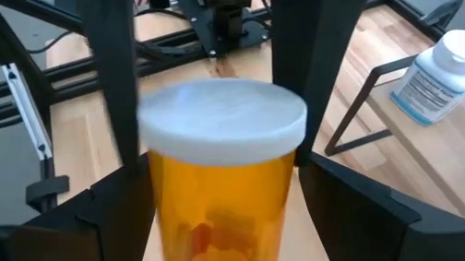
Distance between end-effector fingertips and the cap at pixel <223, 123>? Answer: About 4.0 centimetres
